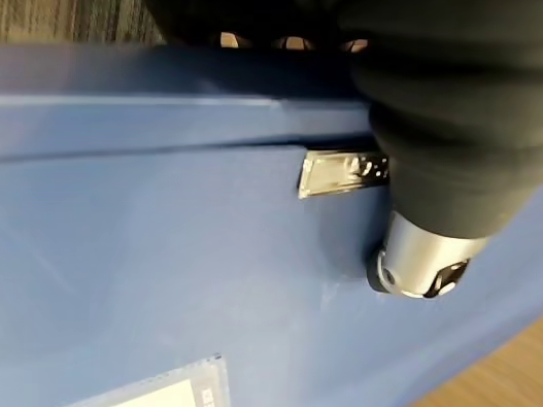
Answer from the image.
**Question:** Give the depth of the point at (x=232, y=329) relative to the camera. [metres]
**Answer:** Approximately 0.095 metres.

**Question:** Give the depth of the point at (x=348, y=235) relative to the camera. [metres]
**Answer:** The point at (x=348, y=235) sits about 0.092 metres away.

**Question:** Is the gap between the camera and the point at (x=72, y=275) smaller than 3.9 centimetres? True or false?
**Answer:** false

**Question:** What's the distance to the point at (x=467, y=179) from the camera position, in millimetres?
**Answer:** That's 63 millimetres.

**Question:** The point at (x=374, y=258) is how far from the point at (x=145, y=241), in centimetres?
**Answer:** Estimated: 6.5 centimetres.

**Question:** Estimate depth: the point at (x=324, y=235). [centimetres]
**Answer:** 8.9 centimetres.

